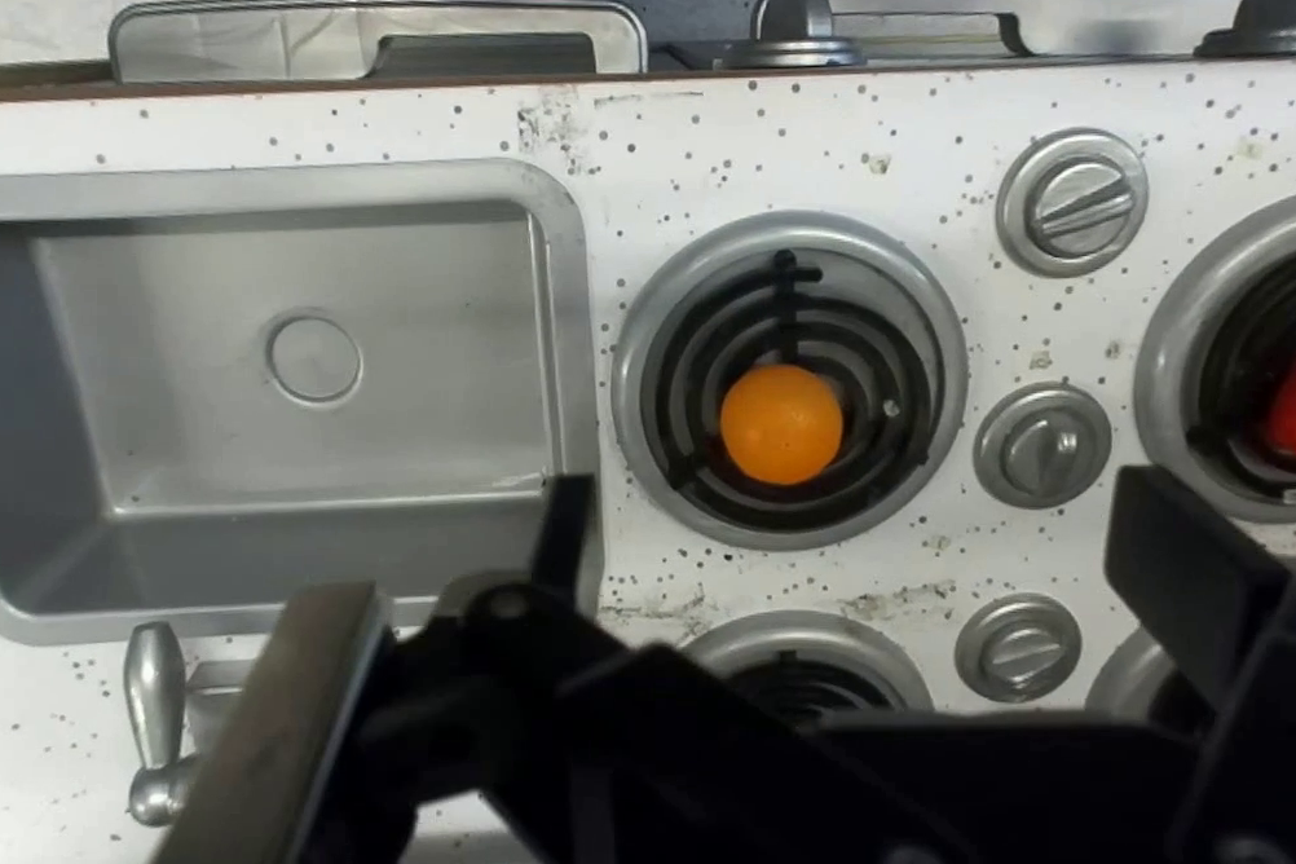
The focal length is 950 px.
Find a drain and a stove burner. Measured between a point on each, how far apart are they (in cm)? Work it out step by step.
Drain: pixel (314, 361), depth ~ 42.0 cm
Stove burner: pixel (768, 322), depth ~ 33.5 cm
Offset in the image plane ~ 19.4 cm
Depth offset = 42.0 - 33.5 = 8.5 cm
Total distance = sqrt(offset in the image plane**2 + depth offset**2) = sqrt(19.4**2 + 8.5**2) = 21.2 cm
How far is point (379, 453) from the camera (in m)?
0.437
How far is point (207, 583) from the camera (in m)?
0.397
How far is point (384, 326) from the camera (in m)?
0.414
